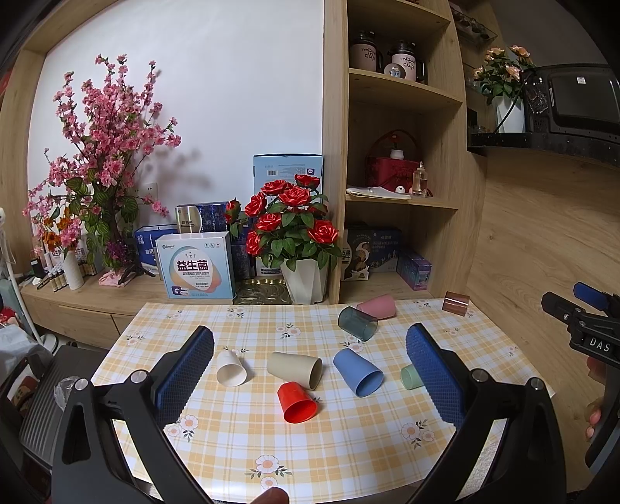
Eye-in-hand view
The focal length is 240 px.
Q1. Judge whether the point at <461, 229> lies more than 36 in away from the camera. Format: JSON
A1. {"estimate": false}

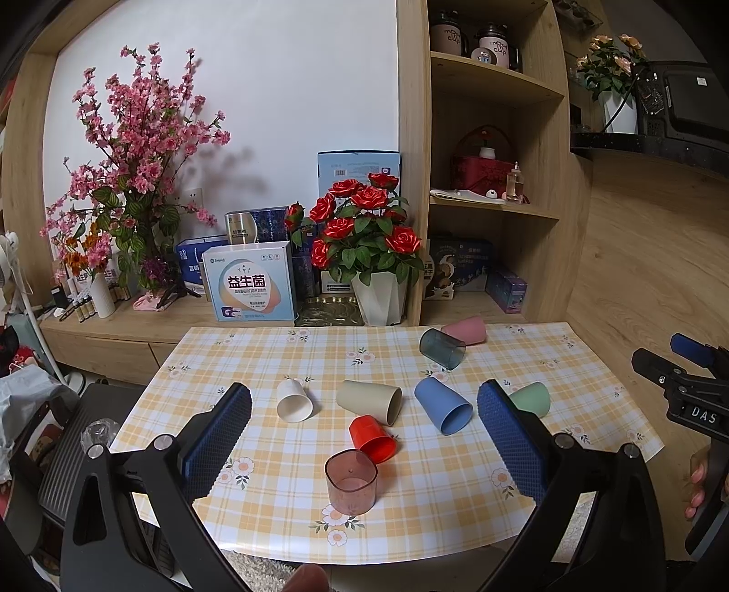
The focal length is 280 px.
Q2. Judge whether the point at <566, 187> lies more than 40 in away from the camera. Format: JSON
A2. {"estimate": false}

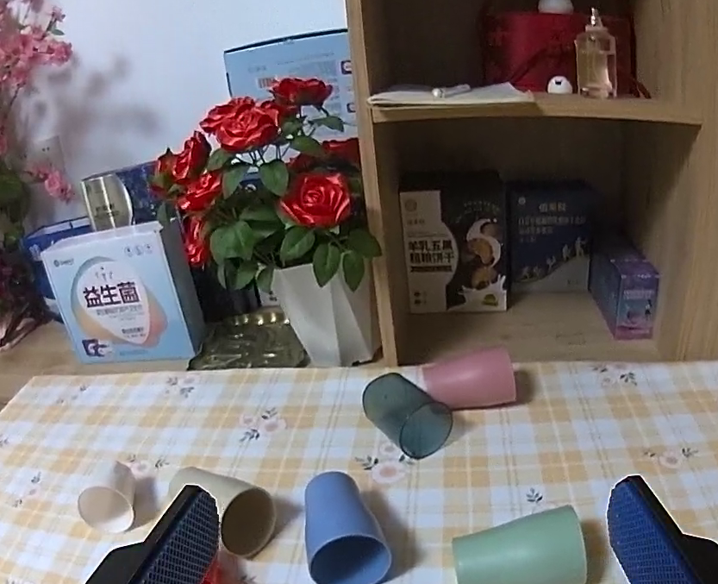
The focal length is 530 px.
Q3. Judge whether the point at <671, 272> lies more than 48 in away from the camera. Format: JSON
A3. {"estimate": false}

